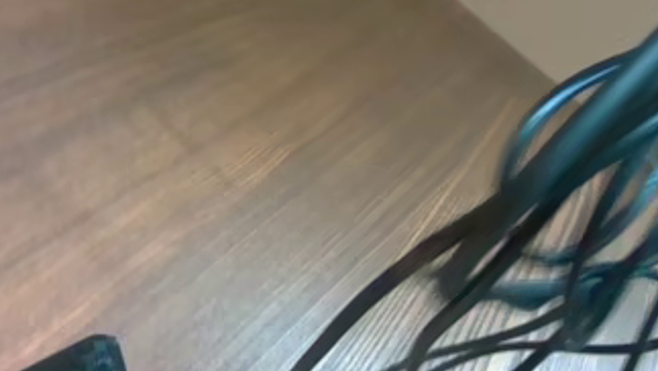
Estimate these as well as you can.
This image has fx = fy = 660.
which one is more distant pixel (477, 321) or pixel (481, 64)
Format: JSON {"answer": "pixel (481, 64)"}
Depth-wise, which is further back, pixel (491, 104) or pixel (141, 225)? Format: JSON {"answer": "pixel (491, 104)"}
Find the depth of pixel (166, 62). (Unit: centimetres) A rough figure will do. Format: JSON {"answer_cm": 56}
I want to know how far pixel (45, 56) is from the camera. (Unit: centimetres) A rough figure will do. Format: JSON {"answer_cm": 51}
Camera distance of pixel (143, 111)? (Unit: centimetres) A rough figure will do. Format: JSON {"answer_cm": 52}
